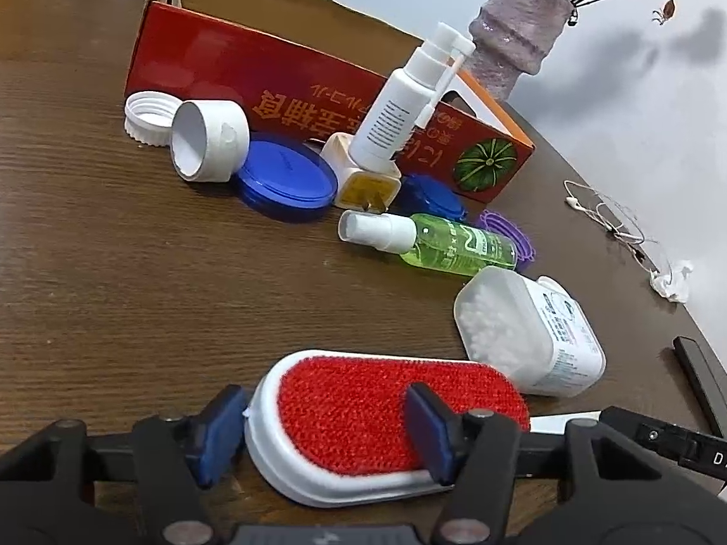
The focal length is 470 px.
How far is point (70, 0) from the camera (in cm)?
34.9
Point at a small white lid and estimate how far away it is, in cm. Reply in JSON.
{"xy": [385, 231], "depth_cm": 25.6}
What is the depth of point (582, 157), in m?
0.76
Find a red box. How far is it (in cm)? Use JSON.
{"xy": [304, 63], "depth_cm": 27.5}
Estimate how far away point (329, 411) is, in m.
0.14
